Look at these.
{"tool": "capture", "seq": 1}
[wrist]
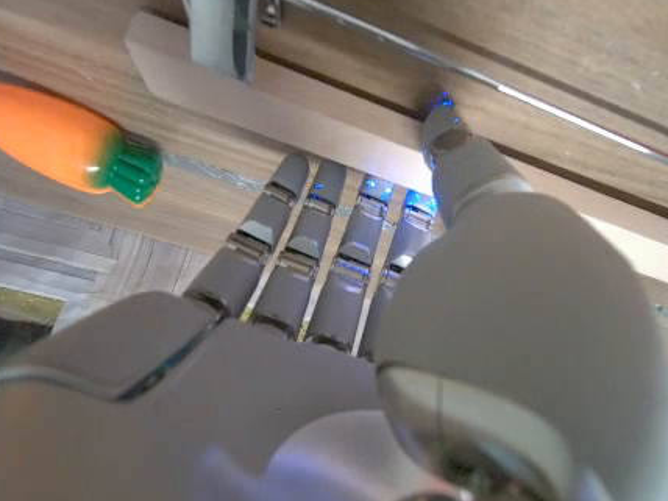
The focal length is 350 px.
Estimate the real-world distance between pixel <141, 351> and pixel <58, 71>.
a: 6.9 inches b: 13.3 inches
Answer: a
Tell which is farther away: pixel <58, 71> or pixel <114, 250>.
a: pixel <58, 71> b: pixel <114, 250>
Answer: b
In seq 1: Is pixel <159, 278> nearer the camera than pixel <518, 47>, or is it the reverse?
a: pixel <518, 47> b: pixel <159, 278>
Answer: a
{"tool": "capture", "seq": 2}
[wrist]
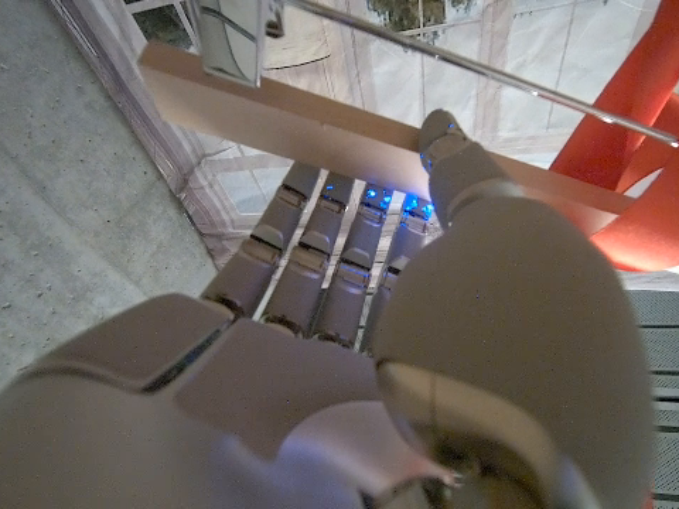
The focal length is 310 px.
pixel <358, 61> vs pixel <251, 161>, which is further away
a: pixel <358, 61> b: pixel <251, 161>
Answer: b
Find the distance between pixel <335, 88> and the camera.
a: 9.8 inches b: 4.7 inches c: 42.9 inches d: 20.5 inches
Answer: d
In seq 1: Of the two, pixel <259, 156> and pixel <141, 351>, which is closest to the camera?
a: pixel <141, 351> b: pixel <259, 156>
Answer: a
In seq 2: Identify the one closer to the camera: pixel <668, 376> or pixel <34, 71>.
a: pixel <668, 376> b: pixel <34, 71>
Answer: b
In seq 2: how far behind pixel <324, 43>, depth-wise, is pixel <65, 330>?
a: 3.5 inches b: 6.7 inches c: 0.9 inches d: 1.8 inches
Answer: a
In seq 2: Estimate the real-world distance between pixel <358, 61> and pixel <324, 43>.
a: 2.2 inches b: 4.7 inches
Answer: a
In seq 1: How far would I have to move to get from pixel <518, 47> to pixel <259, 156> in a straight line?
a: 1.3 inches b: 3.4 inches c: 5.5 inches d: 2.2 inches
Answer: c
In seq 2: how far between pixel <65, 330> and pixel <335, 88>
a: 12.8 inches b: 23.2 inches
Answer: b
